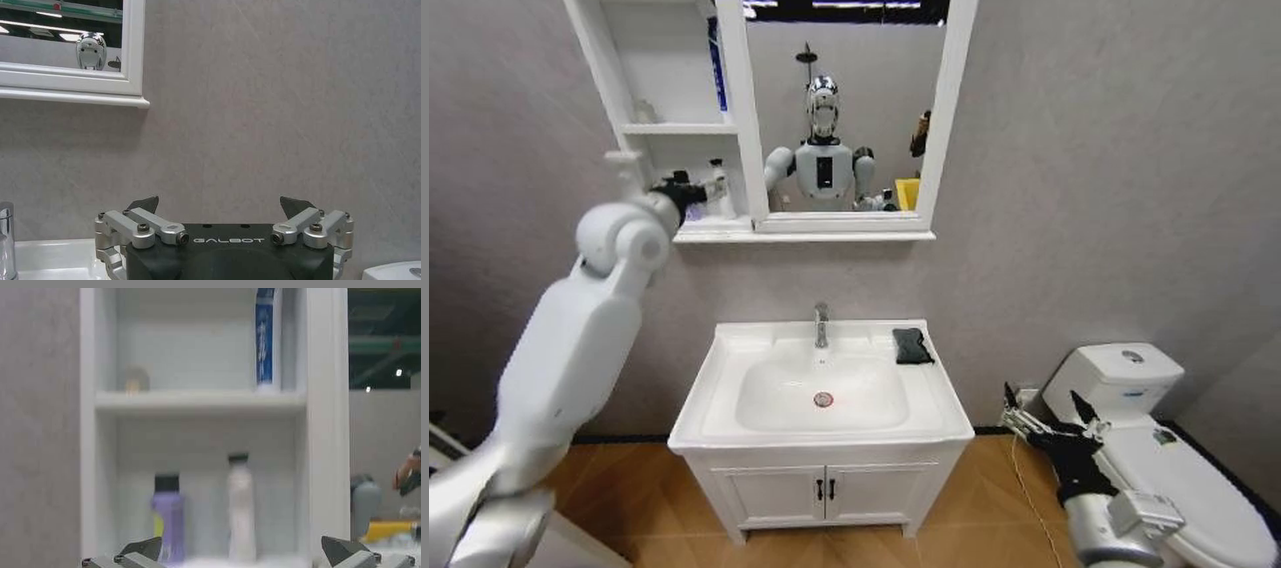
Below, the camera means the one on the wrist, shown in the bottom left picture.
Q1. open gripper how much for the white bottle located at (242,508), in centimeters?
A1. That'd be about 3.4 centimeters.

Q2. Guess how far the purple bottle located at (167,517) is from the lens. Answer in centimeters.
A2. I'd say 45.3 centimeters.

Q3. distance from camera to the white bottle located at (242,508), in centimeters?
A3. I'd say 45.9 centimeters.

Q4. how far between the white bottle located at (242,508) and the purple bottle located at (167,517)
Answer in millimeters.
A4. Straight line: 99 millimeters.

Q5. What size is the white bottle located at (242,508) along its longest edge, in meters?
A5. That's around 0.144 meters.

